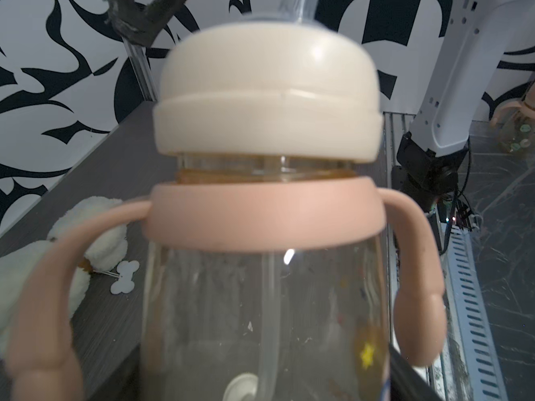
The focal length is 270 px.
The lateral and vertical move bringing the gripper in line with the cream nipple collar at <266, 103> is 0.1 centimetres to the right and 8.0 centimetres up.
